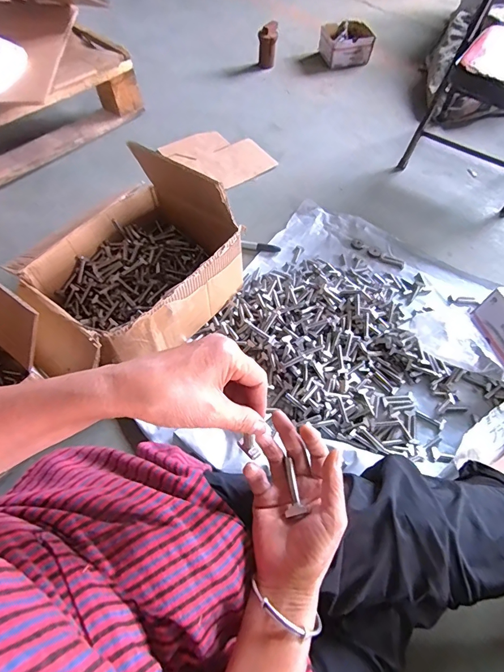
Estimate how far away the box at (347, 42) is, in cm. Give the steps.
Edge pixels: (318, 44), (374, 44)
True size ~ 20.6 cm
Size in pixels = 374 - 318 = 56 px
Focal length ~ 380 px
Depth = focal length * true size / size in pixels = 380 * 20.6 / 56 = 139.8 cm
